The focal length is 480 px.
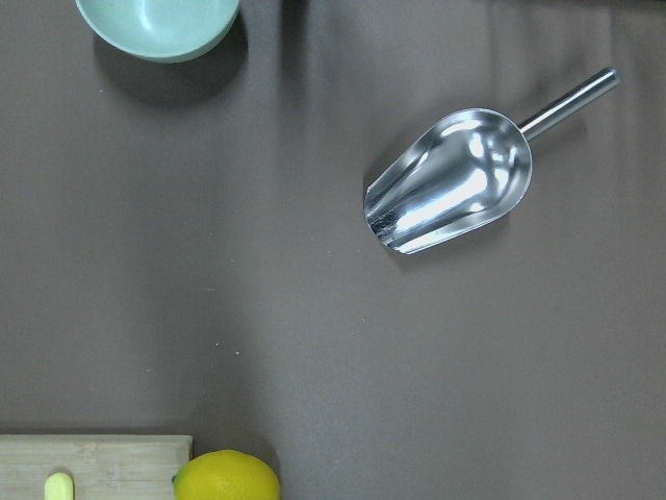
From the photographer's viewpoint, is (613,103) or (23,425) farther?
(613,103)

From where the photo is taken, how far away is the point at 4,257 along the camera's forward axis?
42.1 cm

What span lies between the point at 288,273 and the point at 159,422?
174 mm

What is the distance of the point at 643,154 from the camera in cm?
45.7

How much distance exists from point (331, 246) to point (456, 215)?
0.375 feet

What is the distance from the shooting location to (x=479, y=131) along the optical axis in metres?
0.413

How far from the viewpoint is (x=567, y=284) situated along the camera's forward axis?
45.1 centimetres

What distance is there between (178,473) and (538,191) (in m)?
0.402

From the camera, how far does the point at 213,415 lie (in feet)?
1.413

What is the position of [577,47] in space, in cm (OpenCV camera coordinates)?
(23.0, -19.0, 45.4)

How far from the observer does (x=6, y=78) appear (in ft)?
1.386

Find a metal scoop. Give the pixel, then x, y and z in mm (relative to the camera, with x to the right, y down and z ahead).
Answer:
(449,182), at (100, -57, 420)

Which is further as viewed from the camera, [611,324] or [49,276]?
[611,324]

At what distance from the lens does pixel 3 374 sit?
1.378 ft

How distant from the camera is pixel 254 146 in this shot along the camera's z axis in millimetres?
435

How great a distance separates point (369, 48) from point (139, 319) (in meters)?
0.321

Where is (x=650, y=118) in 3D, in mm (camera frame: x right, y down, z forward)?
(302, -124, 458)
